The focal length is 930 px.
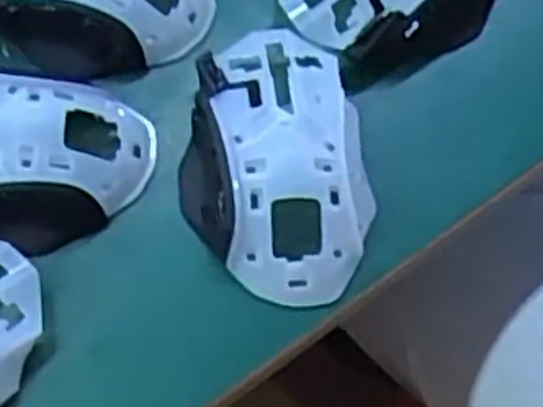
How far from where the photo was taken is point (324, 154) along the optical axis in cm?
36.4

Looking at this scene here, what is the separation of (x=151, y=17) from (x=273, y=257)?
121 millimetres

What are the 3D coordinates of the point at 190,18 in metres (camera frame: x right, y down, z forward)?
(-0.036, -0.082, 0.411)

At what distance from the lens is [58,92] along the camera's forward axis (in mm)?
373

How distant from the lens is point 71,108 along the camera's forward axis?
0.375 metres

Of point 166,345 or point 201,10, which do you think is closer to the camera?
point 166,345

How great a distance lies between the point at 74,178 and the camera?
1.190 feet

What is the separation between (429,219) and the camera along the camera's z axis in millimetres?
389

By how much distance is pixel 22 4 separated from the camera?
39.5 centimetres

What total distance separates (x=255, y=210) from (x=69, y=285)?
80 mm

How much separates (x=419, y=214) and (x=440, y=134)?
0.135 feet

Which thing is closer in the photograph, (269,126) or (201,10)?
(269,126)

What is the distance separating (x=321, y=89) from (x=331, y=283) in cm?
8.1

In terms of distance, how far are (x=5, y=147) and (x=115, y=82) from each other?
0.071 m

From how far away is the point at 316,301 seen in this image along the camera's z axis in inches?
14.53

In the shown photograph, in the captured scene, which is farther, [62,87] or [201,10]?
[201,10]

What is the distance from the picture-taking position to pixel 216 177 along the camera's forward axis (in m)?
0.367

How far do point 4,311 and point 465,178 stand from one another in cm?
19.6

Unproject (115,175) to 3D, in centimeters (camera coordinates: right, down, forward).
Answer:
(-6.3, -1.1, 37.4)

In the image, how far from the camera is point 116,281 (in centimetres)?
37.3

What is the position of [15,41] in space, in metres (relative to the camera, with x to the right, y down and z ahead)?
(-0.114, -0.072, 0.407)
